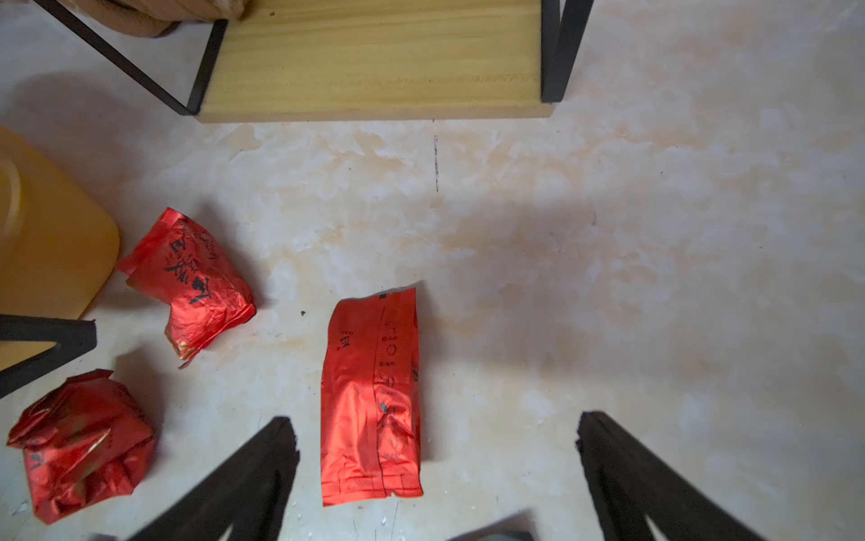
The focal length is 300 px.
For this frame, decide whether the end effector is aligned with the red packet seen at (371, 410) to within 5 cm. Answer in JSON.
Answer:
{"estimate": false}
Which way should I jog the tool to line it up with the red tea bag seen at (82, 434), left or right? Answer in JSON.
Answer:
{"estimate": "left"}
The red tea bag seen at (82, 434): how far in front of the fingers, along the direction the hand points in cm? A rough figure will do. Answer in JSON.
Answer:
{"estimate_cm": 4}
Robot, how far forward along the gripper's pointing direction is the red packet seen at (371, 410) from your fingertips in cm? A rough figure will do. Answer in JSON.
Answer:
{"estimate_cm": 5}
